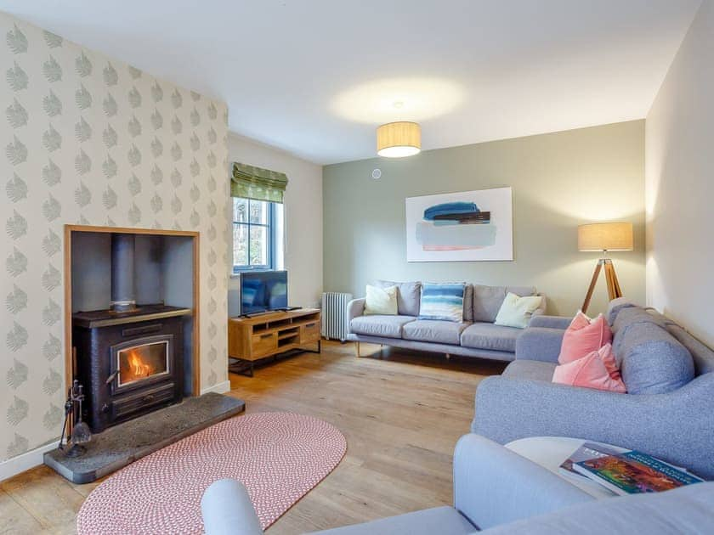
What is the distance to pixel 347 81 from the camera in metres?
2.99

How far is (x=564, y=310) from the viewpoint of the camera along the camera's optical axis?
4266 mm

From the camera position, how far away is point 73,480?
207cm

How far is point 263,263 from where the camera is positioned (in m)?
4.88

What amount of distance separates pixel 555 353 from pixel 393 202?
9.95 feet

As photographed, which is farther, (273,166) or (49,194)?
(273,166)

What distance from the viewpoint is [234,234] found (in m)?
4.45

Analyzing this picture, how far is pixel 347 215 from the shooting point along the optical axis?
18.5 feet

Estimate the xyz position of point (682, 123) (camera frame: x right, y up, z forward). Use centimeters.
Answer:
(205, 91, 244)

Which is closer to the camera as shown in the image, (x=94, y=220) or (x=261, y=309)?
(x=94, y=220)

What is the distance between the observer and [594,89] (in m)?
3.17

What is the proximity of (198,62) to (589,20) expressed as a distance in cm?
249

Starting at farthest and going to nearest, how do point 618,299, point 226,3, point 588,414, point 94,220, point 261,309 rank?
point 261,309 > point 618,299 > point 94,220 > point 226,3 > point 588,414

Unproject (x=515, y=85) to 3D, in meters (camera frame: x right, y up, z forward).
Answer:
(1.26, 1.45, 3.08)

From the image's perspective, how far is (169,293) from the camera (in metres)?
3.39

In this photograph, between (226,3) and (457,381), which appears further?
(457,381)

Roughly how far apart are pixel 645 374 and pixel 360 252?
4.16m

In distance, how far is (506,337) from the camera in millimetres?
3672

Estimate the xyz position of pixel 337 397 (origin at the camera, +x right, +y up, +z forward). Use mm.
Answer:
(-172, -1114, 3332)

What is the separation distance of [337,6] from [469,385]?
3.15m

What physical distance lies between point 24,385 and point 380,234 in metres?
4.04

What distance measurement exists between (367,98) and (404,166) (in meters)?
1.94

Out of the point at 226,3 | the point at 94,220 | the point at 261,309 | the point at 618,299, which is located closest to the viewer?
the point at 226,3
